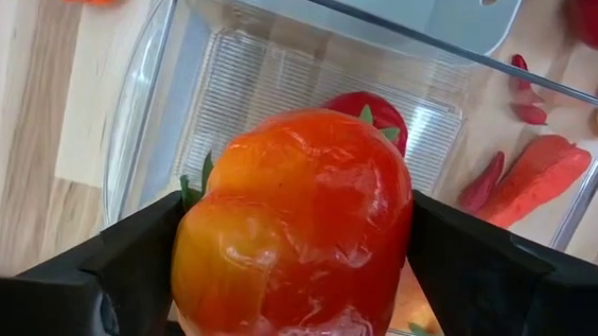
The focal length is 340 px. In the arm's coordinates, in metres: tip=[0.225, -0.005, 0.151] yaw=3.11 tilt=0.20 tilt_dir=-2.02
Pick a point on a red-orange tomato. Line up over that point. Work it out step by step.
Red-orange tomato: at (293, 232)
Spot straight below the gripper: (293, 209)
Gap right in the picture ≈ -0.005 m
Gap up in the picture ≈ 0.007 m, ignoring height (the point only appears below the landing spot because of the viewpoint)
Picture right, in the arm's axes = (cos(yaw), sin(yaw)) = (cos(3.11), sin(3.11)) = (-1.000, 0.032)
Picture up, in the arm's axes = (-sin(yaw), cos(yaw)) = (-0.032, -1.000)
Move = gap right * picture right + gap up * picture up = -0.005 * (-1.000, 0.032) + 0.007 * (-0.032, -1.000) = (0.005, -0.007) m
New position = tip + move = (0.225, -0.005) + (0.005, -0.007) = (0.230, -0.012) m
Length of the move = sqrt(0.005^2 + (-0.007)^2) = 0.009 m
Lined up before moving (within 0.02 m)? 0.009 < 0.02, so yes
